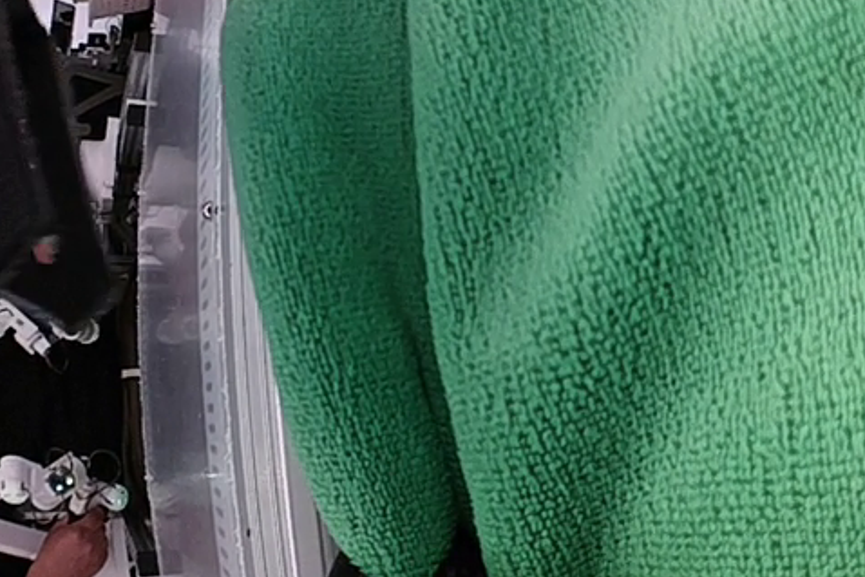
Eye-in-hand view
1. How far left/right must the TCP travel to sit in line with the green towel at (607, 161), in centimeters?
2.0 right
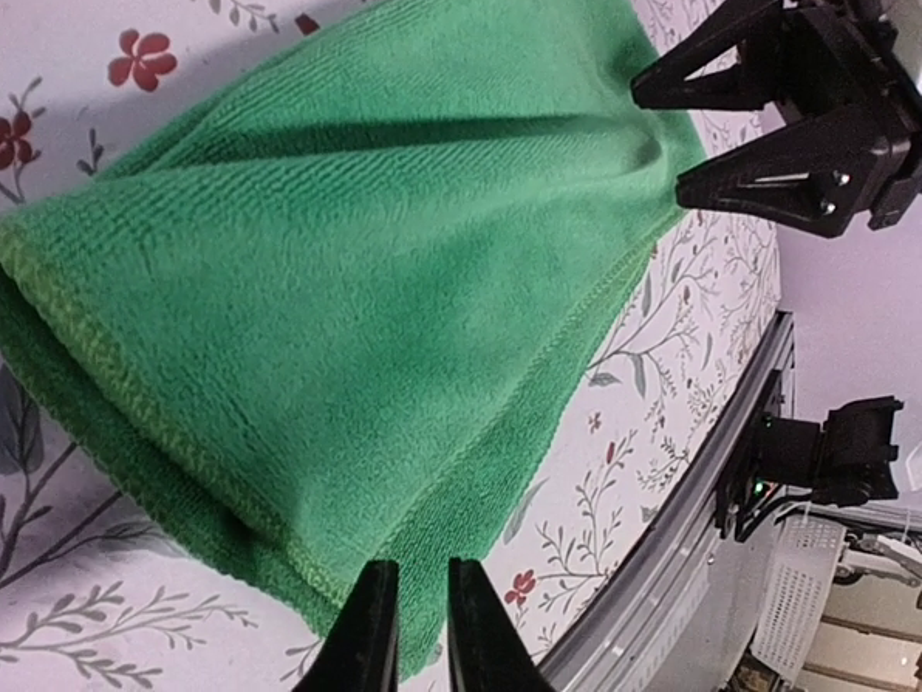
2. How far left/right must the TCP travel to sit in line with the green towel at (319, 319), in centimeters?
2.3 left
